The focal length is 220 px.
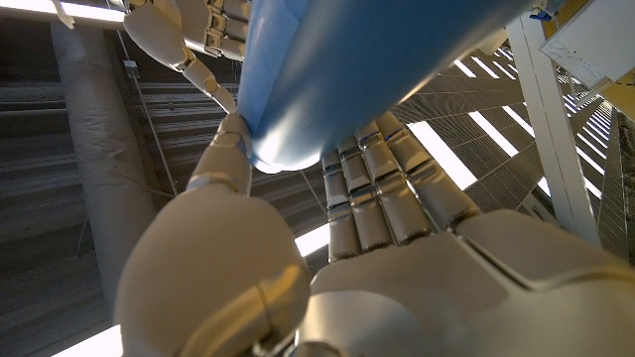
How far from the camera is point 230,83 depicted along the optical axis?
4.398 m
